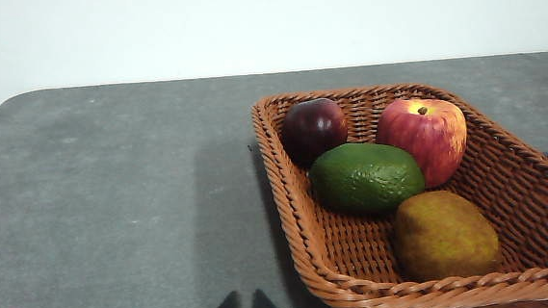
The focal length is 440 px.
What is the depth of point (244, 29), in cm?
67.5
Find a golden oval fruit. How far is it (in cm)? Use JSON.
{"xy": [444, 236], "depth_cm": 25.5}
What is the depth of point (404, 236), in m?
0.28
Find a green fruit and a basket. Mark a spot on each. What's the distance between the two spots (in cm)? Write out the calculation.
Green fruit: pixel (367, 175), depth ≈ 31.6 cm
Basket: pixel (317, 257), depth ≈ 22.3 cm
Offset in the image plane ≈ 6.9 cm
Depth offset = 31.6 − 22.3 = 9.3 cm
Distance = √(offset in the image plane² + depth offset²) = √(6.9² + 9.3²) = 11.6 cm
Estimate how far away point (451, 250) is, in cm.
25.0
